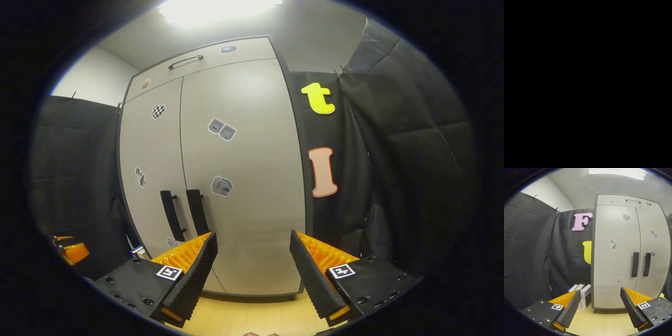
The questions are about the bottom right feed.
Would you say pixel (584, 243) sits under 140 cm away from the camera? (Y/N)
Y
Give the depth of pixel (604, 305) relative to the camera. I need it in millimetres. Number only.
245
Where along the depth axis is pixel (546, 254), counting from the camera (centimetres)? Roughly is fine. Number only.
68
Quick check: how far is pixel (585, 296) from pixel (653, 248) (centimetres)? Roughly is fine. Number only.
37
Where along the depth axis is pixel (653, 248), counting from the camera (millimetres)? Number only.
216
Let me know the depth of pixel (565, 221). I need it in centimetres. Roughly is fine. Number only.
77
